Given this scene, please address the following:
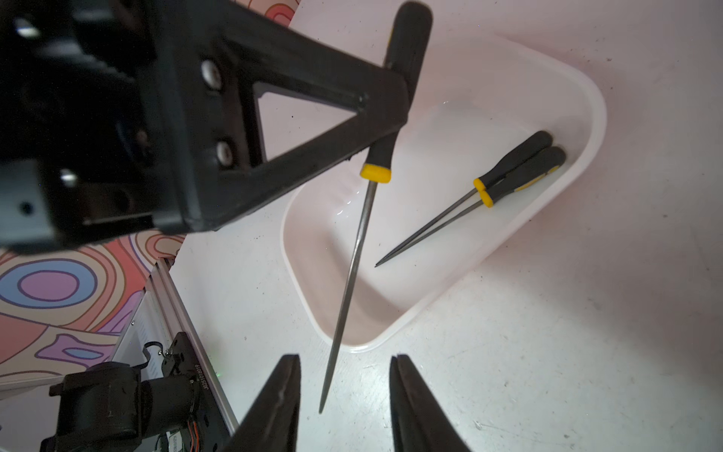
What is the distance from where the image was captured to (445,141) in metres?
0.261

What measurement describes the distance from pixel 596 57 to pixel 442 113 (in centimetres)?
12.5

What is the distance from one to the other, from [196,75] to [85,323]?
67.8 centimetres

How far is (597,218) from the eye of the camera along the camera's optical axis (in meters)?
0.186

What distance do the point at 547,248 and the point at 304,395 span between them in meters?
0.272

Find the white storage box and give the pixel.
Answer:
(586, 116)

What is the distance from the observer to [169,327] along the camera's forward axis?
0.461 metres

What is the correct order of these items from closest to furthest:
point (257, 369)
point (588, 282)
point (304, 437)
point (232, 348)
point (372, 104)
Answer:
point (372, 104)
point (588, 282)
point (304, 437)
point (257, 369)
point (232, 348)

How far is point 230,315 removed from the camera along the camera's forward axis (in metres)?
0.385

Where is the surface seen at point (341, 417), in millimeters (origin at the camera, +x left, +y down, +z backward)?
(9, 177, -251)

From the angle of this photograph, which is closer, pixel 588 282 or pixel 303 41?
pixel 303 41

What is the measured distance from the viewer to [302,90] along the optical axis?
92 mm

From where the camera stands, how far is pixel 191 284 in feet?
1.536

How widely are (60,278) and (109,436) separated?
1.044ft

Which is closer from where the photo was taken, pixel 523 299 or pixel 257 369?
pixel 523 299

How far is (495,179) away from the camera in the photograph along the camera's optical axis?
0.214 meters

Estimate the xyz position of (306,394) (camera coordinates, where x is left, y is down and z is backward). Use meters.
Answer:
(0.048, 0.173, -0.279)

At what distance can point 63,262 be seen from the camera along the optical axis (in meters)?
0.434
